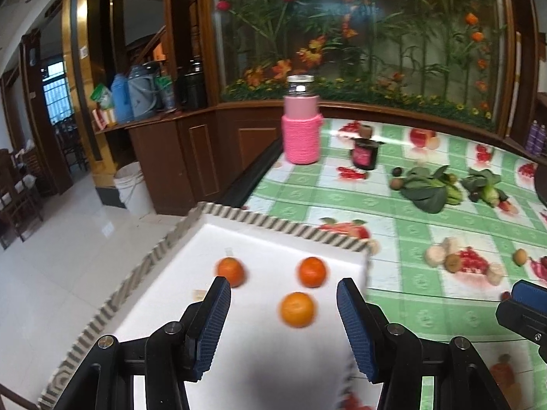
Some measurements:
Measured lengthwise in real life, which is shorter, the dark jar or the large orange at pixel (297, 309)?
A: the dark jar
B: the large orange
B
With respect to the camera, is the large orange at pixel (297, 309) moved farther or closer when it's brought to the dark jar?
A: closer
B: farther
B
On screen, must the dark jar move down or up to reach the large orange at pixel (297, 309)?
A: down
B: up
A
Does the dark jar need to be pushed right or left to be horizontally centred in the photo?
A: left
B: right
A
